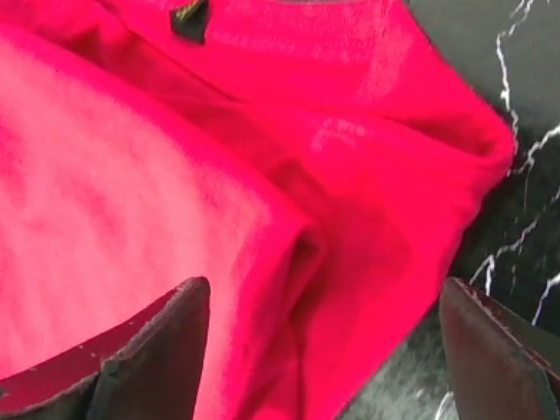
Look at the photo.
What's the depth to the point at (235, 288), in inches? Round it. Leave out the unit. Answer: 6
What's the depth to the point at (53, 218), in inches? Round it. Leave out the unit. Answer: 8
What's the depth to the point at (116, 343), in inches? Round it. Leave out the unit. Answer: 4
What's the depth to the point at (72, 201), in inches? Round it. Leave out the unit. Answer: 8
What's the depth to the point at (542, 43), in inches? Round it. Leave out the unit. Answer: 6
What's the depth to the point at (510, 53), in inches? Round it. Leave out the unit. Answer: 7
